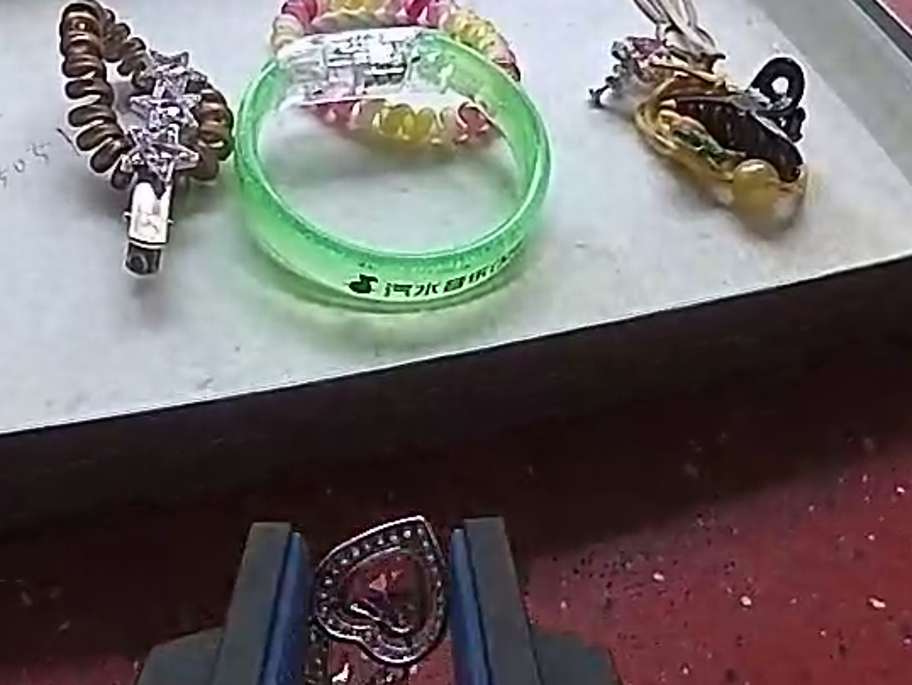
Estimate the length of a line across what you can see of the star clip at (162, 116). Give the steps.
Physical size ≈ 3.7 cm
Endpoints: (79, 152), (221, 92)
Size in pixels = √((221 − 79)² + (152 − 92)²) = 154 px
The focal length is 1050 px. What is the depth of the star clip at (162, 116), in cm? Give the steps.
Distance = focal length × physical size / size in pixels = 1050 × 3.7 / 154 = 25.2 cm
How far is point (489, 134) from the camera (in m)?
0.274
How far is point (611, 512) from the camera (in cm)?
20.5
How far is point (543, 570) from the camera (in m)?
0.195
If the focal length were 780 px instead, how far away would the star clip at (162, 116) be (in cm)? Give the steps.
Distance = focal length × physical size / size in pixels = 780 × 3.7 / 154 = 18.7 cm
